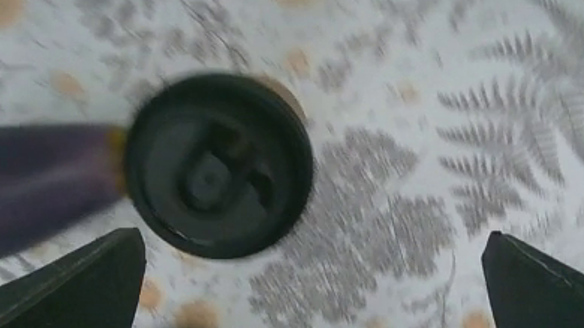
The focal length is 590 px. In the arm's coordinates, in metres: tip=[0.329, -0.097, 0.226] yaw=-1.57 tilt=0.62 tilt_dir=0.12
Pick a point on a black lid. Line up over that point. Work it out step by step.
Black lid: at (219, 161)
Going straight down, the gripper lands at: (349, 113)
Offset right in the image ≈ -0.051 m
Offset up in the image ≈ -0.005 m
Image right, in the arm's axes = (cos(yaw), sin(yaw)) = (cos(-1.57), sin(-1.57)) = (0.001, -1.000)
Image up, in the arm's axes = (-sin(yaw), cos(yaw)) = (1.000, 0.001)
Move = offset right * image right + offset up * image up = -0.051 * (0.001, -1.000) + (-0.005) * (1.000, 0.001) = (-0.005, 0.051) m
Goal = tip + move = (0.329, -0.097) + (-0.005, 0.051) = (0.324, -0.046) m
Distance to move = sqrt((-0.005)^2 + 0.051^2) = 0.051 m
Lined up already (within 0.02 m)? 0.051 >= 0.02, so no
